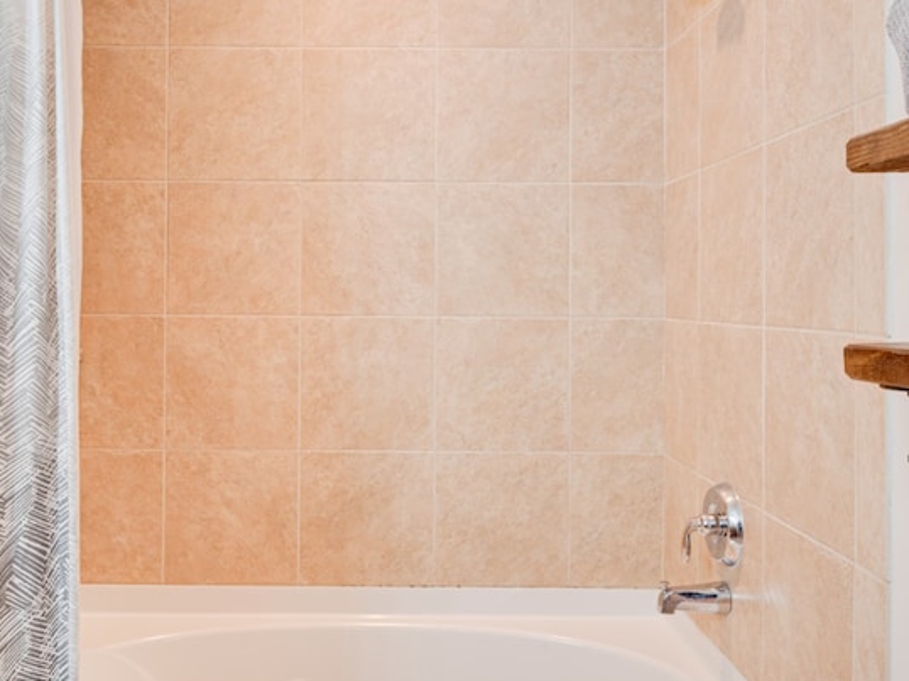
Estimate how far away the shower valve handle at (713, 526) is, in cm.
191.7
